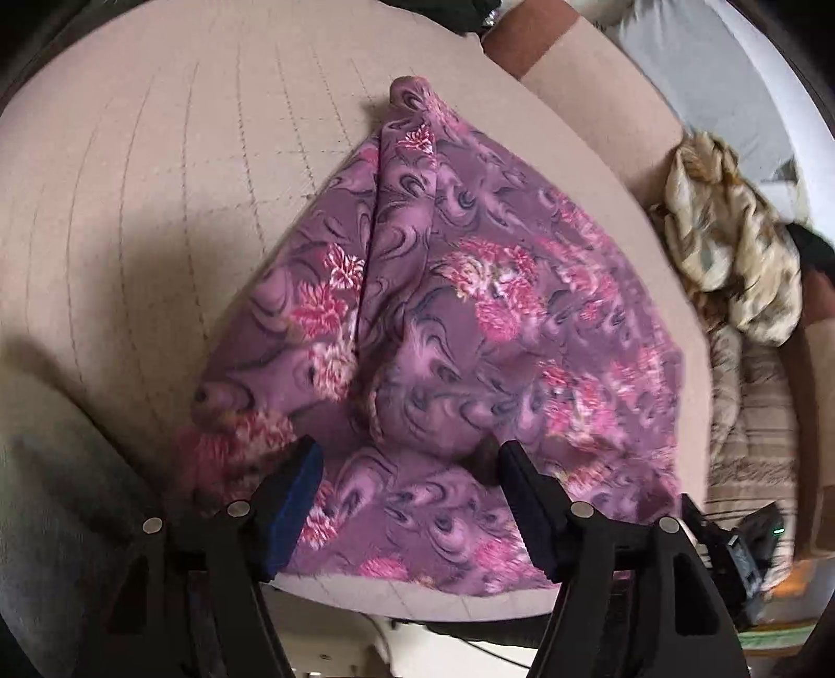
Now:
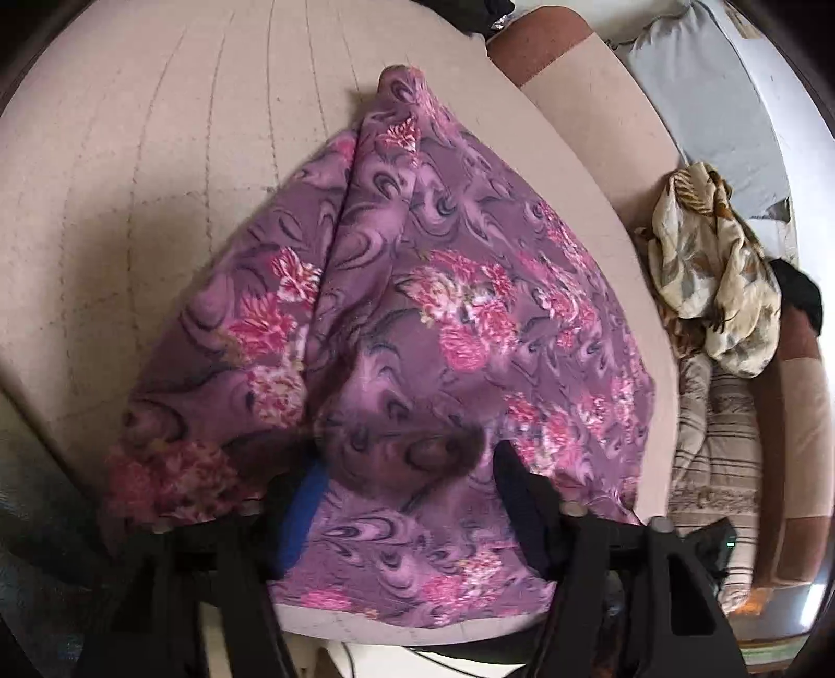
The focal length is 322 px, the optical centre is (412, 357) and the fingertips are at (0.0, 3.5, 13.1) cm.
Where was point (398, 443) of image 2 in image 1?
[453, 402]
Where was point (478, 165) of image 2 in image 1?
[490, 160]
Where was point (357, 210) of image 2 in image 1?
[390, 208]
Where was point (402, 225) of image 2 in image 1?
[430, 219]
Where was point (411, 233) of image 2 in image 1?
[439, 226]
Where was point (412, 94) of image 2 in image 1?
[422, 101]
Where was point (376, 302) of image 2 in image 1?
[416, 285]
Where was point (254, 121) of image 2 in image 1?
[284, 139]
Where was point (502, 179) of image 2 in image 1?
[514, 170]
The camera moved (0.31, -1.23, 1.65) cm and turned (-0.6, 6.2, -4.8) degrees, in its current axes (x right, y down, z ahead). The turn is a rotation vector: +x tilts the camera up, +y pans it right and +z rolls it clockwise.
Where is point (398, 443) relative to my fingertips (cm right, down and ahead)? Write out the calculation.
Match in image 1: (453, 402)
Lens distortion: small
Corrected for the turn = (453, 402) rotated by (0.6, -6.2, 4.8) degrees = (414, 400)
Parallax in y = 400 - 443 = -43 px
Pixels from centre = 400 - 357 = 43 px
Depth = (focal length × move down - pixels from centre × move ahead) / parallax = (322 × (-1.23) - 43 × 1.65) / (-43) = (-396.06 - 70.95) / (-43) = -467.01 / (-43) = 10.9 cm
Right of the camera = (x - centre x) × depth / focal length = (398 - 412) × 10.9 / 322 = -0.5 cm
Down from the camera = (y - centre y) × depth / focal length = (443 - 357) × 10.9 / 322 = 2.9 cm
From the fingertips = (right, down, depth) - fingertips = (-0.5, 2.9, 10.9) - (0.0, 3.5, 13.1) = (-0.5, -0.6, -2.2) cm
Between the fingers? maybe
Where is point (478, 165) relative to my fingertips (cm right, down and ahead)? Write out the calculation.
Match in image 1: (490, 160)
Lens distortion: too large to triangulate
Depth by eye ≈ 17.7 cm
Right of the camera ≈ 4.2 cm
Down from the camera ≈ -12.3 cm
From the fingertips = (right, down, depth) - fingertips = (4.2, -12.3, 17.7) - (0.0, 3.5, 13.1) = (4.2, -15.8, 4.6) cm
Between the fingers? no
